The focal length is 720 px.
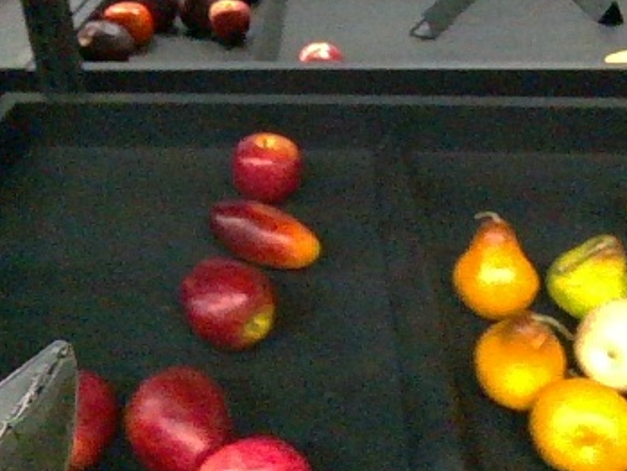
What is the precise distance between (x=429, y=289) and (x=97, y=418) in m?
0.322

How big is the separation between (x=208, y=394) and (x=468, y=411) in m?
0.214

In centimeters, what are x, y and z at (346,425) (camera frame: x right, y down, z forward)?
(2.7, 15.5, 58.7)

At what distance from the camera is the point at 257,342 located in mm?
666

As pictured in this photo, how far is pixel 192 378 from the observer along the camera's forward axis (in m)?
0.556

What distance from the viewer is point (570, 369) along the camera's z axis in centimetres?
62.1

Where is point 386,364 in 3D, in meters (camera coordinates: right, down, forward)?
(0.064, 0.115, 0.641)

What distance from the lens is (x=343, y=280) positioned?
2.422 feet

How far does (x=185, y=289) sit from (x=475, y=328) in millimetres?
273

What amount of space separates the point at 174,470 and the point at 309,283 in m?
0.266

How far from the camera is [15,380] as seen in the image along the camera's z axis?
0.286ft

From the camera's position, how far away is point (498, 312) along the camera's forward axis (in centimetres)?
66.9

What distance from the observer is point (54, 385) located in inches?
3.56

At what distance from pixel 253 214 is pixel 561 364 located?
0.344 m

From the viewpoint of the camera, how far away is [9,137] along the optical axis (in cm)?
93.2

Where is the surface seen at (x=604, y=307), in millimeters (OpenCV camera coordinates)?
(253, 62, 622)

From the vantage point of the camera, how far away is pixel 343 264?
0.761m
